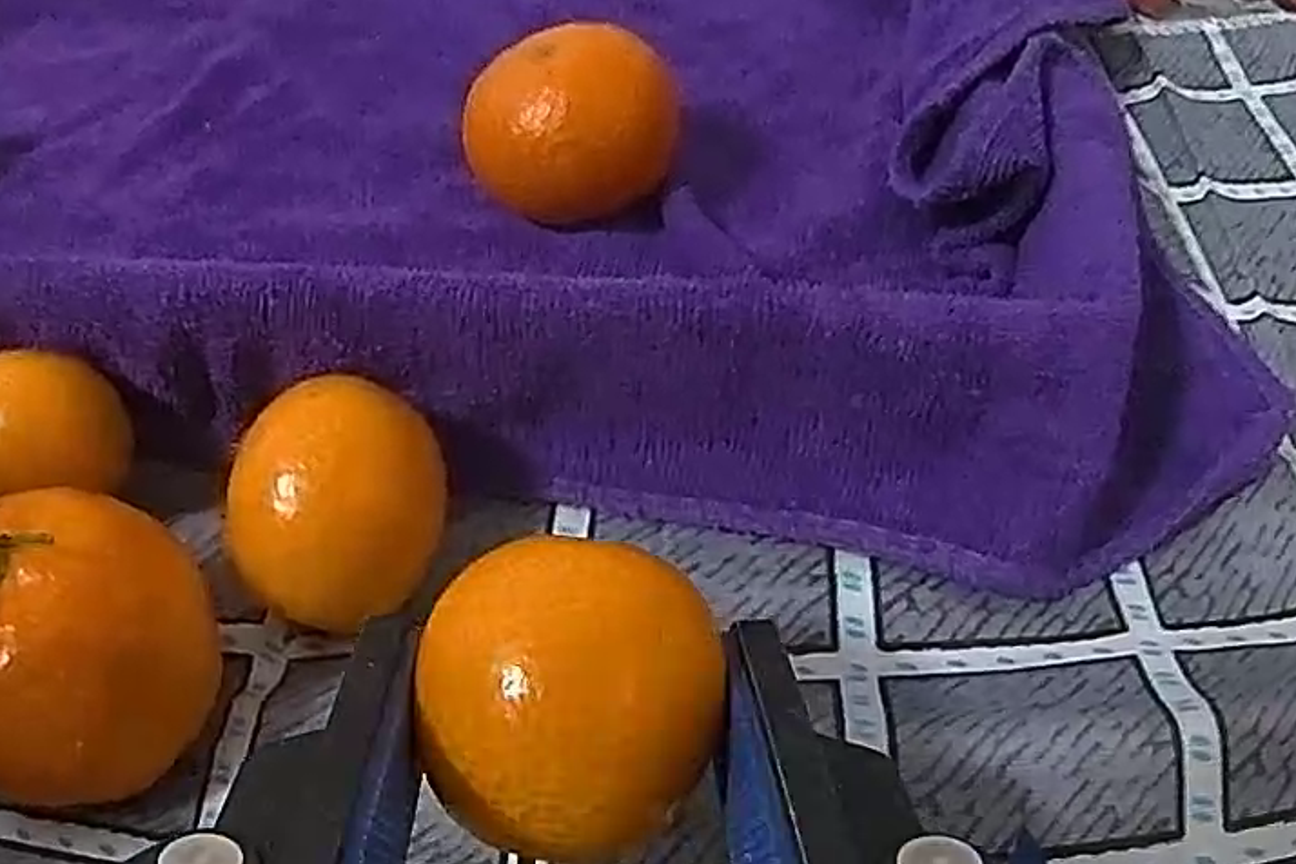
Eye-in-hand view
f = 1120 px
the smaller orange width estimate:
30mm
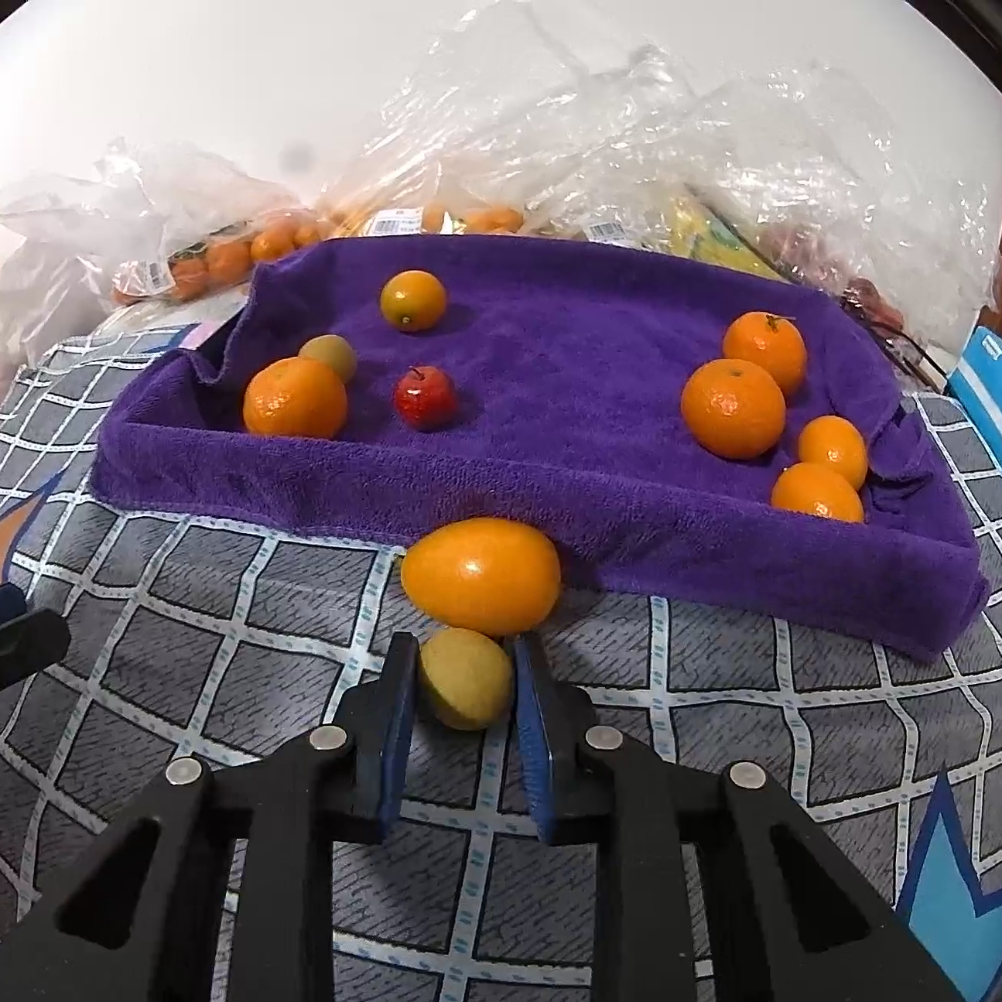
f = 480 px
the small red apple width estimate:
23mm
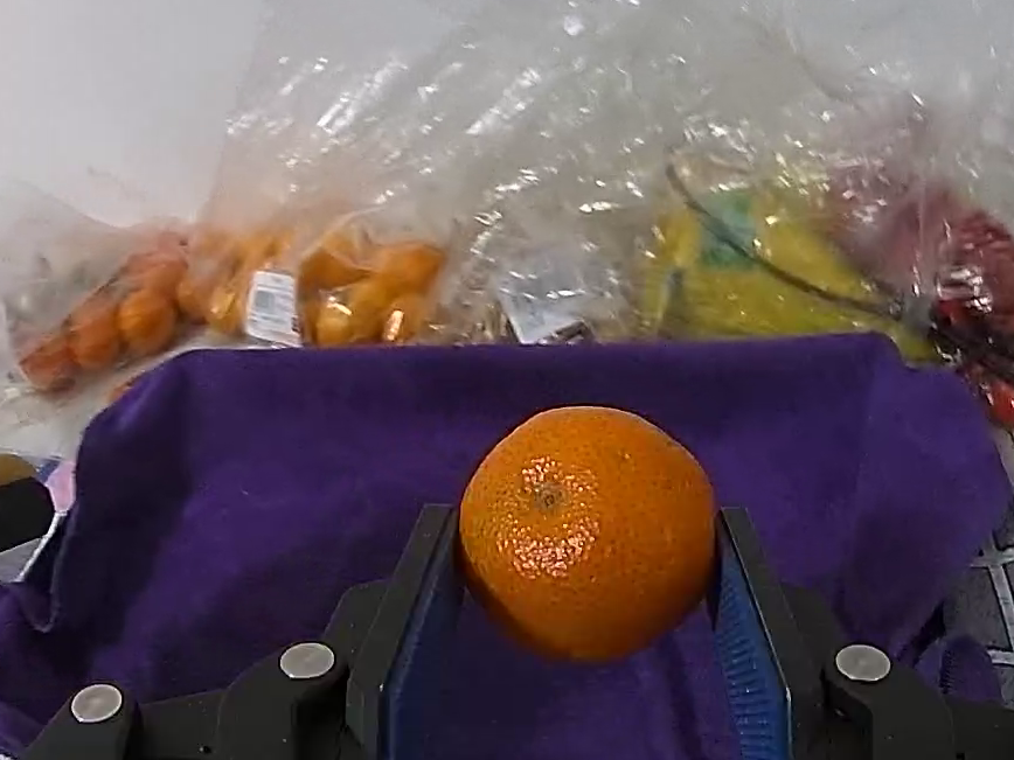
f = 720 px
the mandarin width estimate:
39mm
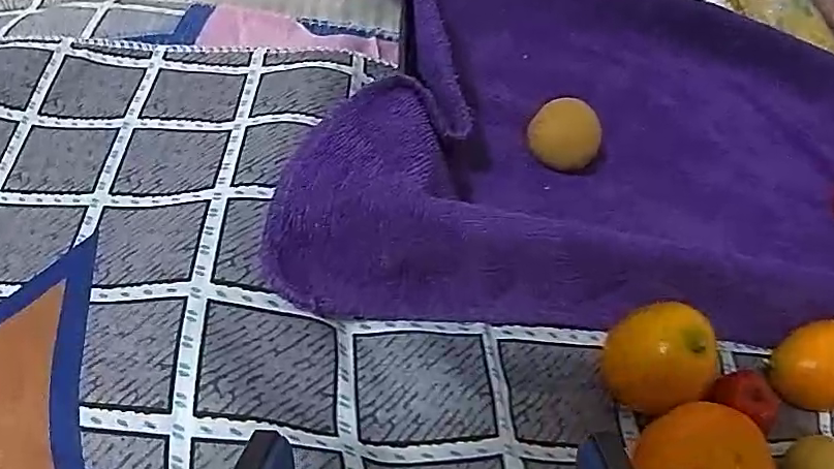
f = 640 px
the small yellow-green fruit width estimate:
28mm
